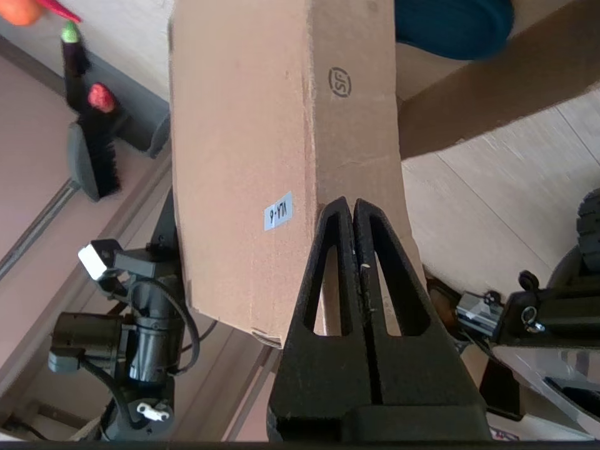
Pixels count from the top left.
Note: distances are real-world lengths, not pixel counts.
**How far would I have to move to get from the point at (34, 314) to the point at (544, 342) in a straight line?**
Close to 1052 millimetres.

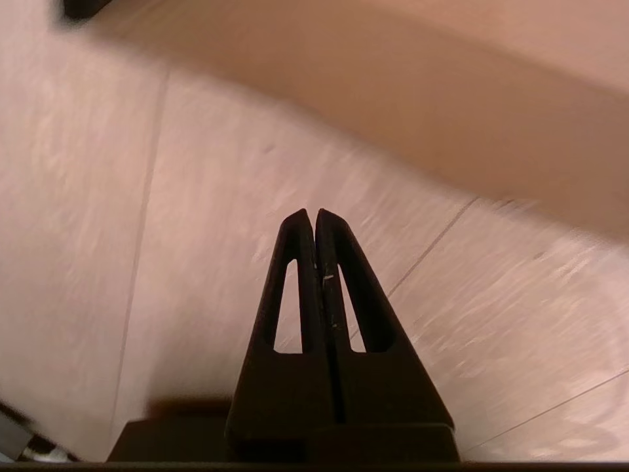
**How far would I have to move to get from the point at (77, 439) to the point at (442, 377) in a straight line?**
Close to 661 millimetres.

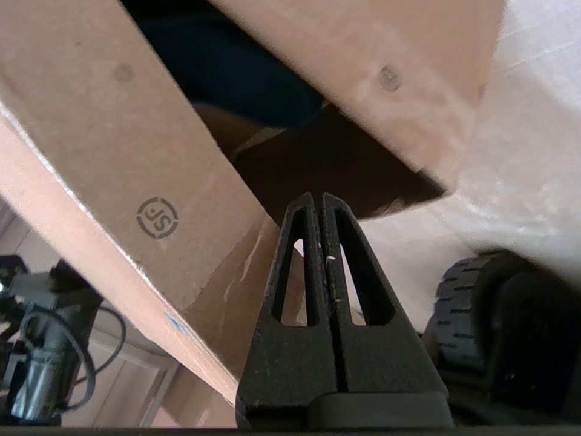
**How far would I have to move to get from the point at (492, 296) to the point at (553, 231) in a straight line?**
Close to 90 millimetres.

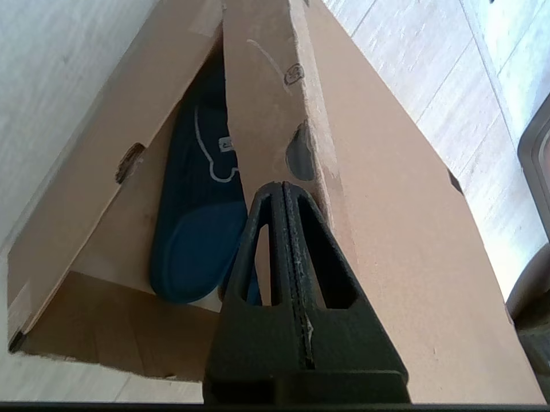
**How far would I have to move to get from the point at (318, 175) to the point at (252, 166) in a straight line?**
Close to 34 millimetres.

